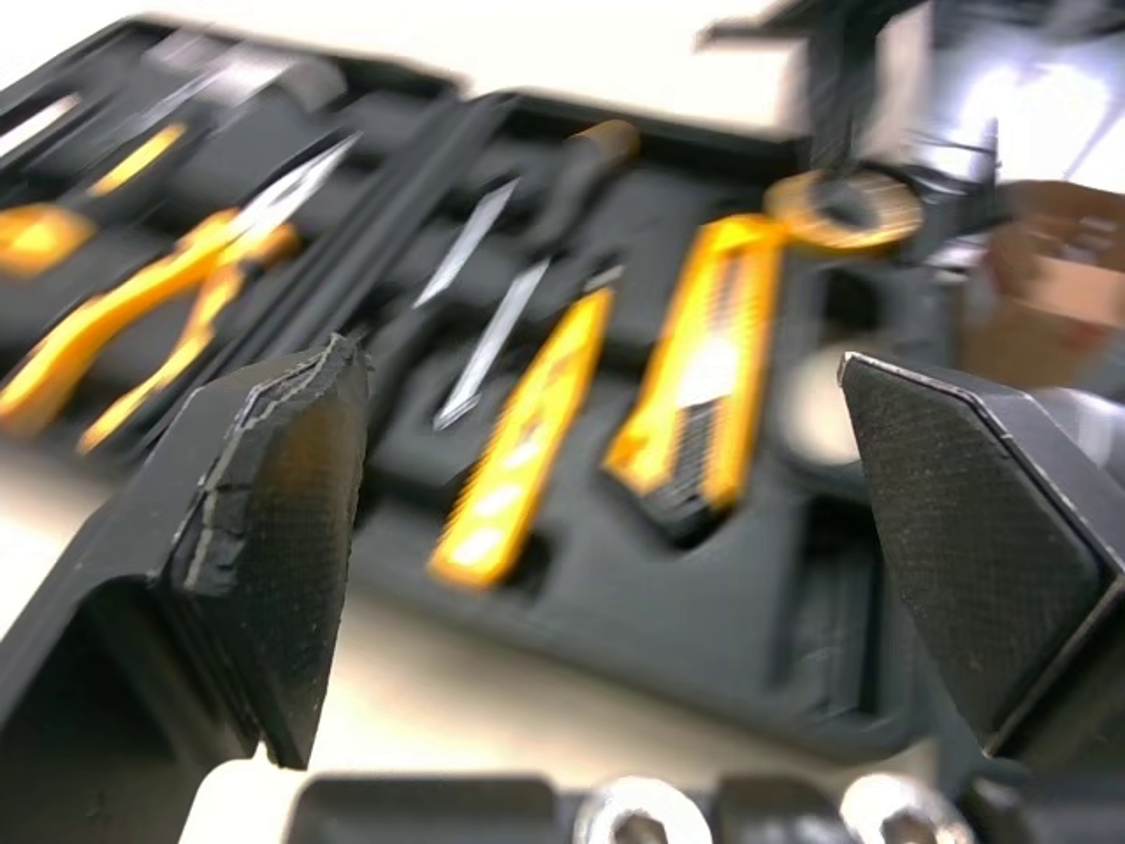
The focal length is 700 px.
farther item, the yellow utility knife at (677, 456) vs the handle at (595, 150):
the handle
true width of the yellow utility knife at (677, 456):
3.7 centimeters
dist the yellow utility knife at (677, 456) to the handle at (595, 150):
15.0 centimeters
